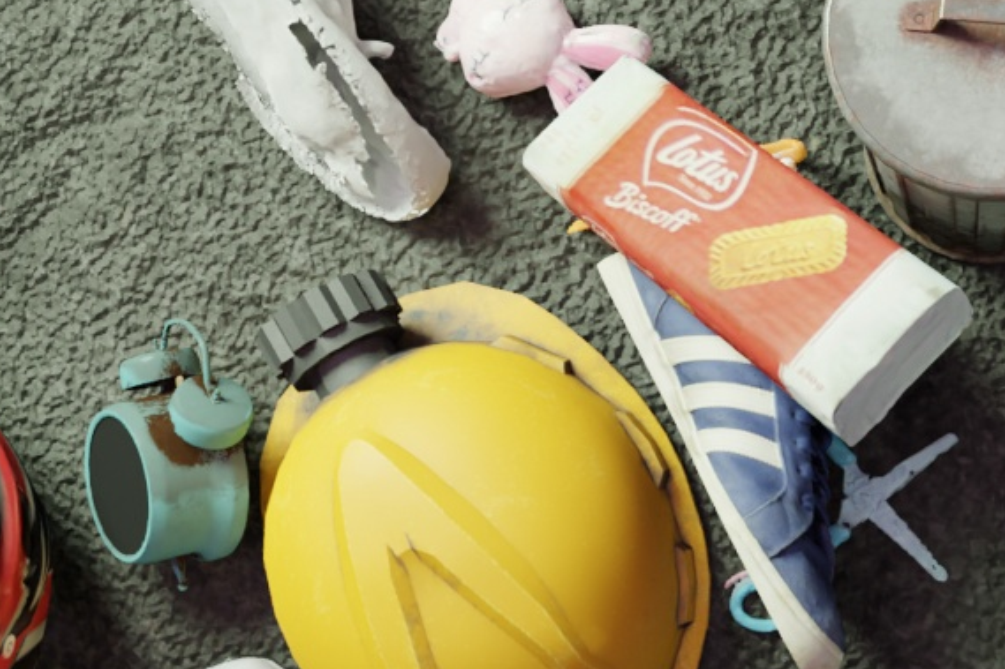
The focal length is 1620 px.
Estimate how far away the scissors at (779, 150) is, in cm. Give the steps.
Edge pixels: (568, 223), (808, 149)
Real span parallel to the image plane ~ 12.1 cm
Span in pixels = sqrt((808 - 568)**2 + (223 - 149)**2) = 251 px
Depth = focal length * real span / span in pixels = 1620 * 12.1 / 251 = 78.1 cm
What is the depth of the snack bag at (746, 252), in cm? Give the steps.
Edge pixels: (581, 94), (918, 377)
Real span parallel to the image plane ~ 19.2 cm
Span in pixels = sqrt((918 - 581)**2 + (377 - 94)**2) = 440 px
Depth = focal length * real span / span in pixels = 1620 * 19.2 / 440 = 70.7 cm
